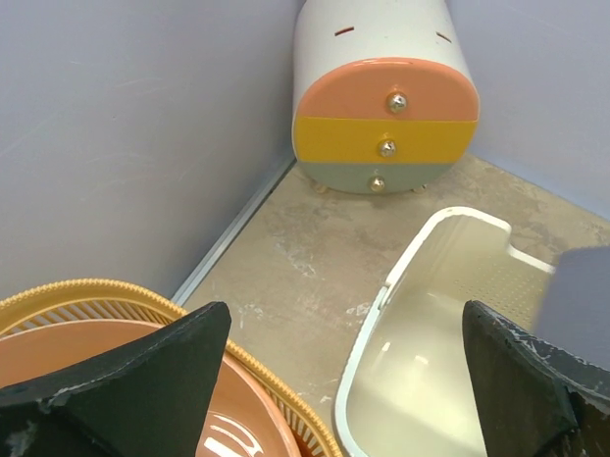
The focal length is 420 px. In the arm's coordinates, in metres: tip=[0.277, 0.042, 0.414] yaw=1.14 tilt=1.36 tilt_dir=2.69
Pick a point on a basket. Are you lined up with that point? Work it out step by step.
Basket: at (77, 299)
Where the gripper would land if it went straight down: (311, 428)
Offset right in the image ≈ -0.150 m
Offset up in the image ≈ 0.038 m
Image right, in the arm's axes = (cos(yaw), sin(yaw)) = (cos(1.14), sin(1.14)) = (0.418, 0.909)
Image up, in the arm's axes = (-sin(yaw), cos(yaw)) = (-0.909, 0.418)
Move = offset right × image right + offset up × image up = -0.150 × (0.418, 0.909) + 0.038 × (-0.909, 0.418) = (-0.097, -0.120) m
Target = tip + move = (0.277, 0.042) + (-0.097, -0.120) = (0.180, -0.078) m
Distance to move = √((-0.097)² + (-0.120)²) = 0.154 m
Lined up (within 0.02 m)? 0.154 ≥ 0.02, so no
